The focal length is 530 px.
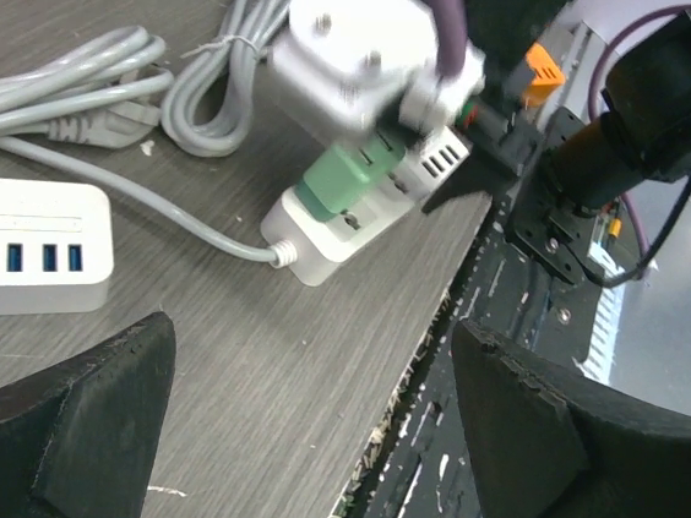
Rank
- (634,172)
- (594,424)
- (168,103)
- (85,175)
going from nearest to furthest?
(594,424)
(85,175)
(168,103)
(634,172)

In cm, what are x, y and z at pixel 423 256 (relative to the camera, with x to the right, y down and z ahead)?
(5.0, -0.2, 34.9)

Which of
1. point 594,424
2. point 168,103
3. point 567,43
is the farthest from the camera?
point 567,43

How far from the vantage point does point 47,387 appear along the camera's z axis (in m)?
0.089

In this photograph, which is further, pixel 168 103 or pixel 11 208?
pixel 168 103

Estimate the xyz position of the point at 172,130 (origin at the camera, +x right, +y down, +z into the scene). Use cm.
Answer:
(-9.4, -6.9, 28.2)

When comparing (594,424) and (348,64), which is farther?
(348,64)

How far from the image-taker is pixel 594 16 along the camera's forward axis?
0.655 metres

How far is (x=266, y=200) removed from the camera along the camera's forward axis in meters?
0.308

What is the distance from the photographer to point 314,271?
28.5 cm

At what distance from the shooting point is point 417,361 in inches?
12.18

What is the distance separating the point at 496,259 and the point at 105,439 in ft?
1.072

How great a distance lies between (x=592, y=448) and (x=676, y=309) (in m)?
0.460

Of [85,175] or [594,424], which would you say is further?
[85,175]

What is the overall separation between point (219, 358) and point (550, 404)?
19.1cm

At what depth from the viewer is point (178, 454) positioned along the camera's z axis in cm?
22.4

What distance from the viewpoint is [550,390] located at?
0.093 metres

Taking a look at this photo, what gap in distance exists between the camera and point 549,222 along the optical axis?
412mm

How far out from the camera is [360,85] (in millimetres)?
160

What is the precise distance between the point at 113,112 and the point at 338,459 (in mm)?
203

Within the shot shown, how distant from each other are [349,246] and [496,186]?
0.292 ft

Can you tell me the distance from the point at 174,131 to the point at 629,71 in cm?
30.5

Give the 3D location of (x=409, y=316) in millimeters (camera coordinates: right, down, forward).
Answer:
(38, 35, 321)
